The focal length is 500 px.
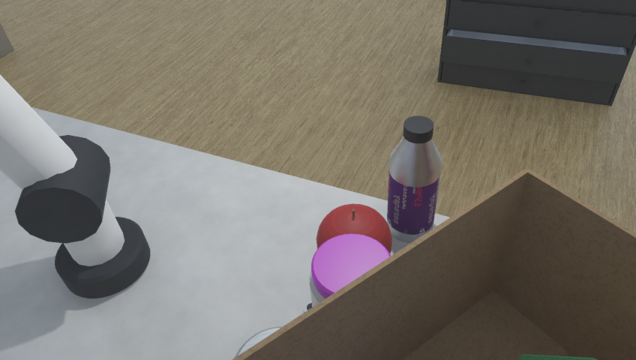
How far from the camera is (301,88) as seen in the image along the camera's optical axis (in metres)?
2.543

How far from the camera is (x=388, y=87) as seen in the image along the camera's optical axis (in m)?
2.497

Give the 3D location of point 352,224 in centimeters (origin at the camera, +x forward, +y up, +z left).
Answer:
(51.4, -4.6, -3.6)

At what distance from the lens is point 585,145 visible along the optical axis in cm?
207.6

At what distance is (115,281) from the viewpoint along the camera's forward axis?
1.789ft

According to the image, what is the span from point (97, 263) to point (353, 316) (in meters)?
0.321

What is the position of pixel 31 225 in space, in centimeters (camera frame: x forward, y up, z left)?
(47.8, -4.3, 27.4)

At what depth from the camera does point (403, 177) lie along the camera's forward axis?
0.523m

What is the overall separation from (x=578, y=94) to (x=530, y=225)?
2.129 meters

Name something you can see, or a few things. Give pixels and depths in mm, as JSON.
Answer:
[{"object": "bottle", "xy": [413, 181], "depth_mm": 521}]

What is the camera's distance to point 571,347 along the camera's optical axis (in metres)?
0.466

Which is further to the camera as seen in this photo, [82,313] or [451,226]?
[82,313]

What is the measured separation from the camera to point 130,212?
0.655 meters

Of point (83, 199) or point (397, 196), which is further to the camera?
point (397, 196)

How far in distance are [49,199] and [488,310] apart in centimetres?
44.0

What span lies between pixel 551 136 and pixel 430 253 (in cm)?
198.6

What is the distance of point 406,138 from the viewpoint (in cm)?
50.8
